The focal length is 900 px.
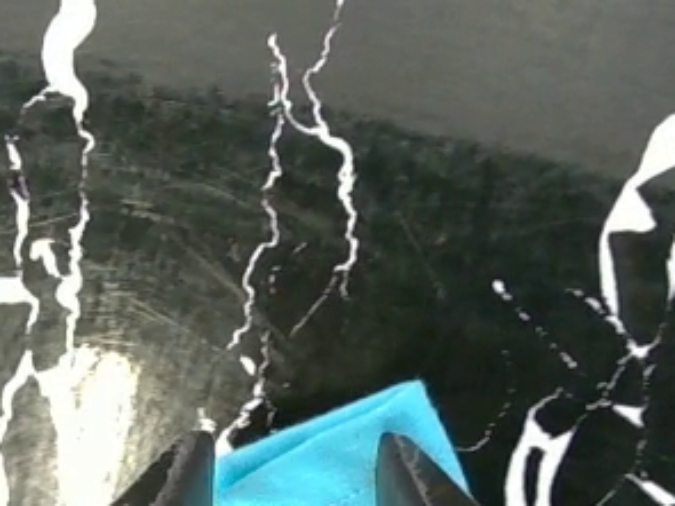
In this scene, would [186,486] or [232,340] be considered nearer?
[186,486]

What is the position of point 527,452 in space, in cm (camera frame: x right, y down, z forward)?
(3.1, 3.3, 14.8)

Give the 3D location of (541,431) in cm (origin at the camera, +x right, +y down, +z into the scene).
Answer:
(3.4, 3.0, 14.8)

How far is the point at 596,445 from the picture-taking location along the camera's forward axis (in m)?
0.15

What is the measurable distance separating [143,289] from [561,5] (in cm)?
8.5

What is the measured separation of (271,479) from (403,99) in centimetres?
6.9

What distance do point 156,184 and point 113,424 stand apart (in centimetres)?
4.5

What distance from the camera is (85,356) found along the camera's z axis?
163 mm

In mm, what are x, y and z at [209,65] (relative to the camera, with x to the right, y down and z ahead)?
(-23, -32, 159)

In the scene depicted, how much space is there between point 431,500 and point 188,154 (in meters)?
0.08

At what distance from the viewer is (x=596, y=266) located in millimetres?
147

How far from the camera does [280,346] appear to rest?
15.6 centimetres

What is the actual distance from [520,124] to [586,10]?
0.067 feet

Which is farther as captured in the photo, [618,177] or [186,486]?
[618,177]

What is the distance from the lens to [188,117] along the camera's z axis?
0.525 ft

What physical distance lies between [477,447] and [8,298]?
91 mm

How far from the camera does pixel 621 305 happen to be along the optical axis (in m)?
0.15

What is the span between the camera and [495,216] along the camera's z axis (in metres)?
0.15

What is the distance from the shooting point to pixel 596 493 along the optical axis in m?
0.15

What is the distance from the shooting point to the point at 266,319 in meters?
0.16

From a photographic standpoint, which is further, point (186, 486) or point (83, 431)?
point (83, 431)
